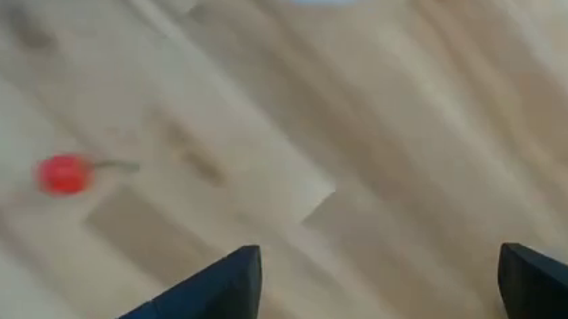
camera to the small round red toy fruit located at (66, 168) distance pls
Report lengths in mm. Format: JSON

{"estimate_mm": 276}

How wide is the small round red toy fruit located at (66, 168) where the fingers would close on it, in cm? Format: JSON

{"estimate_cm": 3.3}

